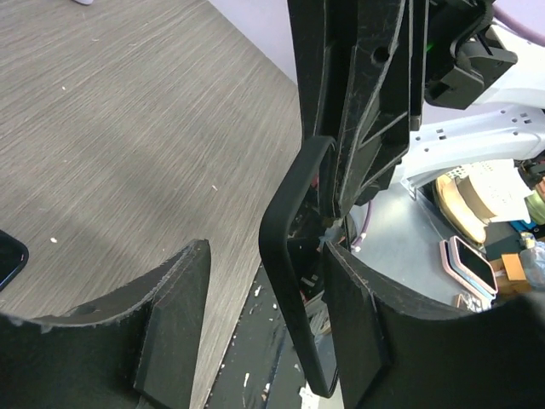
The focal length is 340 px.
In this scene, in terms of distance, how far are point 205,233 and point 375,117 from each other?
24.8 cm

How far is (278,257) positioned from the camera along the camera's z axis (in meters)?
0.121

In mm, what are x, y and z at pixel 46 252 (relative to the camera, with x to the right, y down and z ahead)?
(-189, 39, 276)

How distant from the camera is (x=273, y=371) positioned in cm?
35.8

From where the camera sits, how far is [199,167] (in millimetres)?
420

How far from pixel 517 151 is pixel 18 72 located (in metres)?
0.562

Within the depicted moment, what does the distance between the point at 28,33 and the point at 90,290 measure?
0.287 meters

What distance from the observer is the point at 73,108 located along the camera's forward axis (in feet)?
1.142

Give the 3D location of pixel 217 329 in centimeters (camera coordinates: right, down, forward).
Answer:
(-5.7, 12.6, 34.1)

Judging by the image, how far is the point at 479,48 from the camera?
266 millimetres

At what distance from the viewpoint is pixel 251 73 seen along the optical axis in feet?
1.926

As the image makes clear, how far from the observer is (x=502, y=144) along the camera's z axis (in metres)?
0.397

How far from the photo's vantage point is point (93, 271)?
0.292 m

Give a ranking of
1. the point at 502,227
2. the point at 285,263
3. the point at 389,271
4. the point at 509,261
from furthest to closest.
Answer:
the point at 502,227 > the point at 509,261 > the point at 389,271 > the point at 285,263

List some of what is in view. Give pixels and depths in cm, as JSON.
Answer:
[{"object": "phone case", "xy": [274, 247], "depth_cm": 11.9}]

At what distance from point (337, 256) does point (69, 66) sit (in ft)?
1.287

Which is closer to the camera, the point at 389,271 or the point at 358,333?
the point at 358,333

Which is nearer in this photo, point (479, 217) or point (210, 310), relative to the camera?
point (210, 310)
